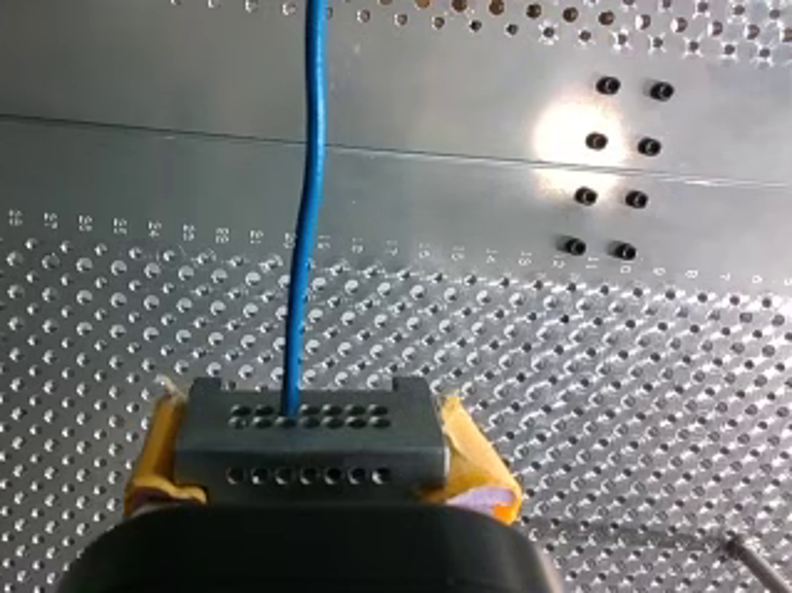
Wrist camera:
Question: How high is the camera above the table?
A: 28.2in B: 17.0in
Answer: B

